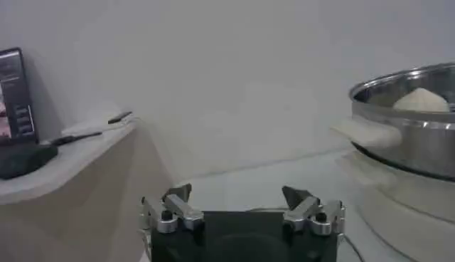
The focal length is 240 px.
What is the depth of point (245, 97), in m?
0.631
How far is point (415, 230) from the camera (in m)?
0.300
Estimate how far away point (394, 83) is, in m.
0.426
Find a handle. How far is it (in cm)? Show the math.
Location: (372, 134)
Edge pixels: (336, 124), (400, 142)
Span in the image = sqrt((400 - 336)**2 + (142 - 124)**2) = 66 px
Physical span ~ 8.2 cm
Distance from the camera = focal length * physical span / span in the image = 240 * 8.2 / 66 = 29.8 cm
